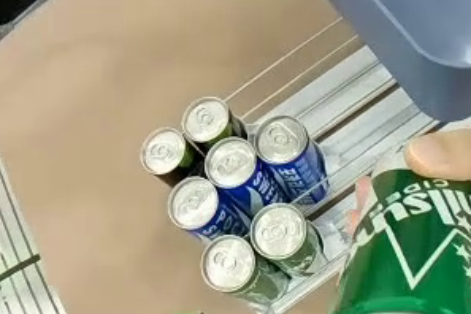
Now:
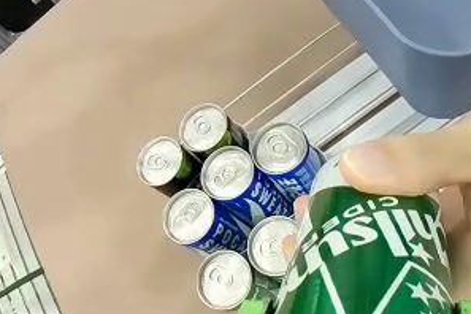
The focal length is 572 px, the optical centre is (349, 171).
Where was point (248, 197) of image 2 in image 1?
[249, 185]
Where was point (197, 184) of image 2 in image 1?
[199, 173]
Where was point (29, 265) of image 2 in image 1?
[20, 254]
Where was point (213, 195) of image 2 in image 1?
[216, 183]
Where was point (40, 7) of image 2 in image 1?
out of view
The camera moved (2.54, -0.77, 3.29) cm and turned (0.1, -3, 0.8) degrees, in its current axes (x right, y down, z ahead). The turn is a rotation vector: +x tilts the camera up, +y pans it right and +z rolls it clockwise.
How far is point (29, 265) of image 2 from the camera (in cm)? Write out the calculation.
Same point in image 1: (20, 254)
Lens distortion: too large to triangulate
Estimated depth ≈ 83.7 cm
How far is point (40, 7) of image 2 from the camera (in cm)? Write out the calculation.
Same point in image 1: out of view, so can't triangulate
Estimated depth ≈ 181.6 cm
